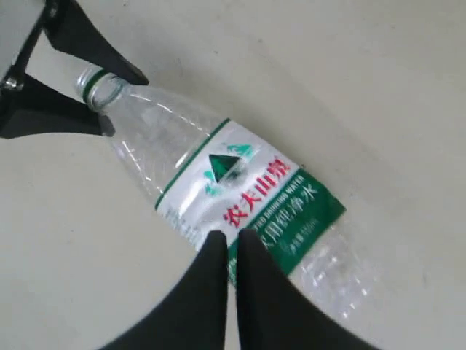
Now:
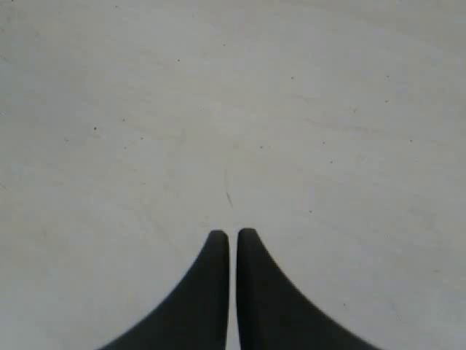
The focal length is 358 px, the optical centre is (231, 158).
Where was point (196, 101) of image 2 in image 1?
[424, 188]
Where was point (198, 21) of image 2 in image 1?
[454, 108]
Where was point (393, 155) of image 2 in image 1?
out of view
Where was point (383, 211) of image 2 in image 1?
out of view
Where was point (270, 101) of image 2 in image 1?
out of view
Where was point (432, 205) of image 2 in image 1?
out of view
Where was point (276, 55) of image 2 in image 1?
out of view
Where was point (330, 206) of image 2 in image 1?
out of view
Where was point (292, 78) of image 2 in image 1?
out of view
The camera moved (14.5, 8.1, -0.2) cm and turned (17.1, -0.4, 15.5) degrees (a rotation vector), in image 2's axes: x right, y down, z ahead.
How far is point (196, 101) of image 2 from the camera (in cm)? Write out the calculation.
In image 1: (424, 188)
Lens distortion: small
With the camera's turn undone = (424, 188) rotated by (-17.1, 0.4, -15.5) degrees = (453, 243)
Parallax in x = 453 − 196 = 257 px
Pixels from centre = 453 − 231 = 222 px
Depth = (focal length × move right − pixels from centre × move ahead) ÷ parallax = (358 × 14.5 − 222 × (-0.2)) ÷ 257 = (5191 − (-44.4)) ÷ 257 = 5235.4 ÷ 257 = 20.4 cm
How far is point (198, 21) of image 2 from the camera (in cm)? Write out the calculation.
In image 1: (454, 108)
Lens distortion: small
With the camera's turn undone = (454, 108) rotated by (-17.1, 0.4, -15.5) degrees = (446, 157)
Parallax in x = 446 − 198 = 248 px
Pixels from centre = 446 − 231 = 215 px
Depth = (focal length × move right − pixels from centre × move ahead) ÷ parallax = (358 × 14.5 − 215 × (-0.2)) ÷ 248 = (5191 − (-43)) ÷ 248 = 5234 ÷ 248 = 21.1 cm
